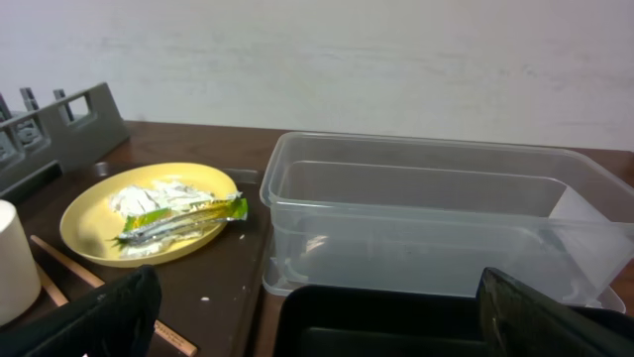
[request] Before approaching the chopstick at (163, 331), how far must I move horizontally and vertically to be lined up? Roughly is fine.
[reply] 120 millimeters to the left, 145 millimeters down
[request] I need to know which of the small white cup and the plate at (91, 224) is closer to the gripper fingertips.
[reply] The small white cup
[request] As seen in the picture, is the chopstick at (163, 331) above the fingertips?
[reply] No
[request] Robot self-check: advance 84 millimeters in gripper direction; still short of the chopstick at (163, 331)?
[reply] Yes
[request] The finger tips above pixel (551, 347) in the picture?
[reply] Yes
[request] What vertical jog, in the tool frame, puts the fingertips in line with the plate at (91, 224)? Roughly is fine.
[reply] 124 millimeters down
